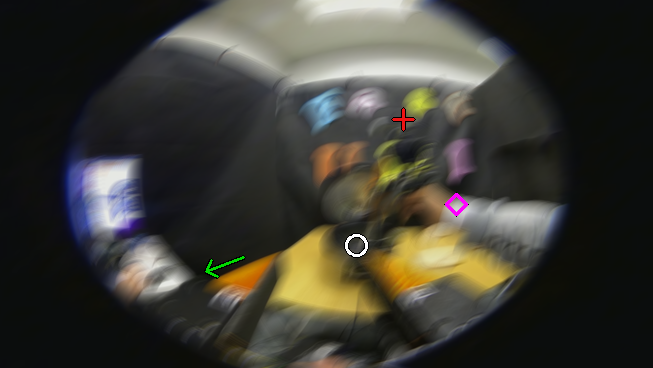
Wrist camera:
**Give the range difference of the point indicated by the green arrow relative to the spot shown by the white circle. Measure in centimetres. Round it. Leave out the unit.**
18

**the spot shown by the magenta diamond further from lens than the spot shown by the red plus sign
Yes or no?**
no

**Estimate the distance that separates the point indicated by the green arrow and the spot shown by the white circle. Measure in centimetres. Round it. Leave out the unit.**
85

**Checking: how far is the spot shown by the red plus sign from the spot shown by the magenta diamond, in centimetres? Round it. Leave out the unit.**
102

